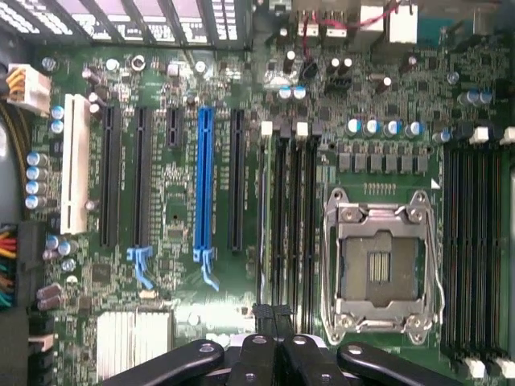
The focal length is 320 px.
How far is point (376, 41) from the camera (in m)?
0.198
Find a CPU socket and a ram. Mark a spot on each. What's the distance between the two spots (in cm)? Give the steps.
CPU socket: pixel (380, 260), depth ≈ 21.0 cm
Ram: pixel (262, 211), depth ≈ 21.0 cm
Gap in the image plane ≈ 8.5 cm
Depth gap = 21.0 - 21.0 = 0.0 cm
Total distance = sqrt(gap in the image plane^2 + depth gap^2) = sqrt(8.5^2 + 0.0^2) = 8.5 cm
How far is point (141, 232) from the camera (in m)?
0.204
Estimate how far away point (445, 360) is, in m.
0.213
